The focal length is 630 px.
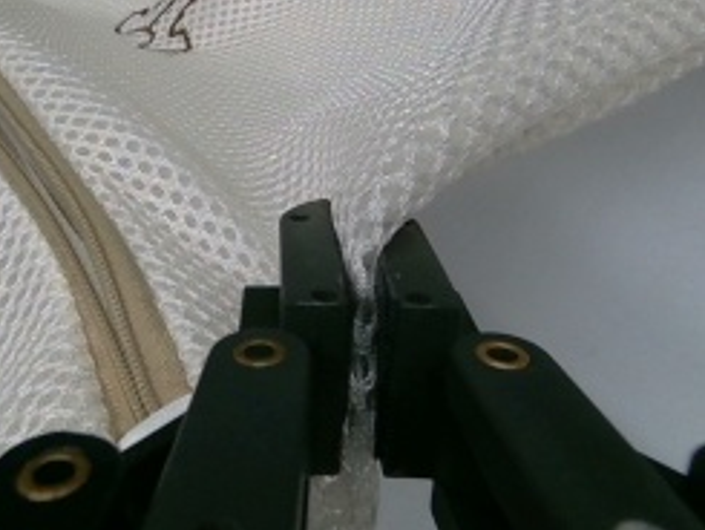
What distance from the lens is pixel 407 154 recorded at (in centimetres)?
10.1

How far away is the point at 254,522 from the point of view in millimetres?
50

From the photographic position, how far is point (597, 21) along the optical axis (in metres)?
0.112

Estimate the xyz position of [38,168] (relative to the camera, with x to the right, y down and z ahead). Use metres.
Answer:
(-0.070, -0.021, 0.132)

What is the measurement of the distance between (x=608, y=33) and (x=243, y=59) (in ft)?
0.459

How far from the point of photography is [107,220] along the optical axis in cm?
12.1

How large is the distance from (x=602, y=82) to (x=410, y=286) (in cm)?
5.4

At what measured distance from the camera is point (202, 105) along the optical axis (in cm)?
20.2

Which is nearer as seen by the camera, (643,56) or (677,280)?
(643,56)

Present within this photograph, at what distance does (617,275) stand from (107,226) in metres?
0.135

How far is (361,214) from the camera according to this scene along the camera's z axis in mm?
99

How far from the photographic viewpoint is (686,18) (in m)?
0.113

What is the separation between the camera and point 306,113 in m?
0.195

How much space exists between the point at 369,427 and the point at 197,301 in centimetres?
3.9

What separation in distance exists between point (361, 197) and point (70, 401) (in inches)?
2.35

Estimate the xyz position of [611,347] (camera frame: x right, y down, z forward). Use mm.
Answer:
(67, 21, 171)

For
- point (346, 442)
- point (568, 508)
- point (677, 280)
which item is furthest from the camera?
point (677, 280)

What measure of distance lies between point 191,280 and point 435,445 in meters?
0.054

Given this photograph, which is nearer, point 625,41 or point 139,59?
point 625,41

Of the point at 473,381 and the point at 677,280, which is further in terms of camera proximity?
the point at 677,280

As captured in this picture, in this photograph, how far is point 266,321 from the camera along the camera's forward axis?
85 millimetres

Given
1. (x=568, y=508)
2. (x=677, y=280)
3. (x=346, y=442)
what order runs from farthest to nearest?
(x=677, y=280)
(x=346, y=442)
(x=568, y=508)

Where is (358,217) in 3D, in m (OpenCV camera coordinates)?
(0.001, -0.008, 0.099)
